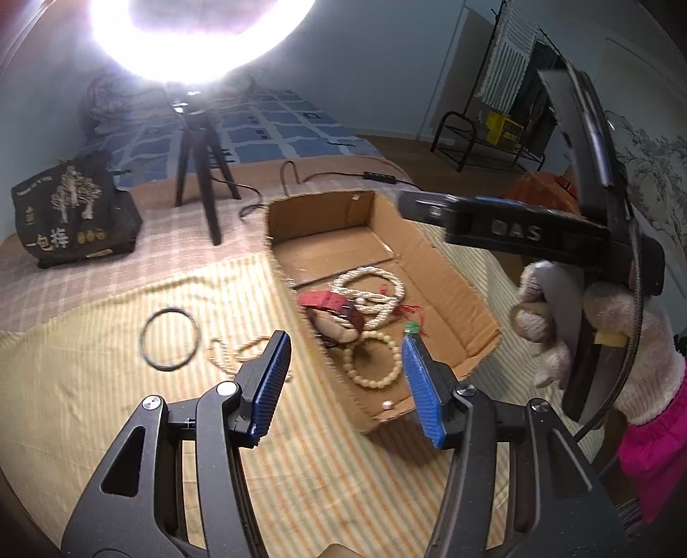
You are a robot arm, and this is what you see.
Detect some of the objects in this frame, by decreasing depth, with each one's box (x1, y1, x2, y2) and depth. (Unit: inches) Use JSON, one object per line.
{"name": "cardboard box", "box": [267, 191, 500, 432], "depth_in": 14.0}
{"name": "white pearl necklace", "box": [331, 266, 405, 330], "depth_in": 11.8}
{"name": "black tripod", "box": [175, 111, 241, 246], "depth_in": 10.2}
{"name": "white pearl necklace", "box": [343, 331, 402, 389], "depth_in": 9.1}
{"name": "white pearl necklace", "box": [207, 335, 292, 382], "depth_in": 8.9}
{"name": "red strap watch", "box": [297, 291, 365, 333], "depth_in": 8.8}

